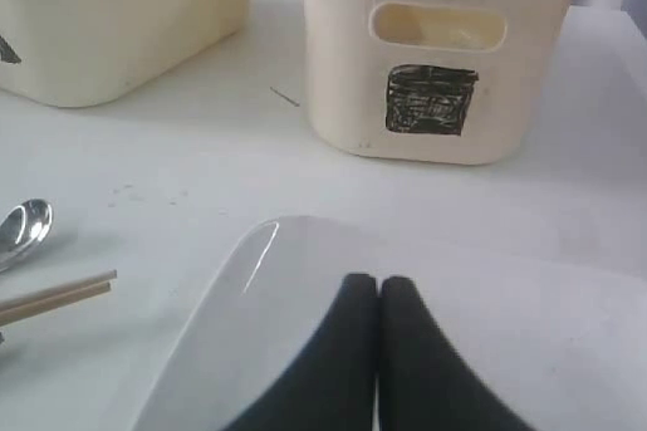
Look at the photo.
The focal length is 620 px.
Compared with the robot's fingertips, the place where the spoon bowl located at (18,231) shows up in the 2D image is higher.
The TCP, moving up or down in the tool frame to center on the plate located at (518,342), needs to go 5.3 inches down.
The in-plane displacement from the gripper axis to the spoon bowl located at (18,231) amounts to 8.1 inches left and 3.8 inches down.
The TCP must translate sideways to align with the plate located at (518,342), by 3.0 inches right.
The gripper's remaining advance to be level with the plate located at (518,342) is 6.6 inches.
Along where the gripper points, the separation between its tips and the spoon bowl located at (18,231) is 8.8 inches.
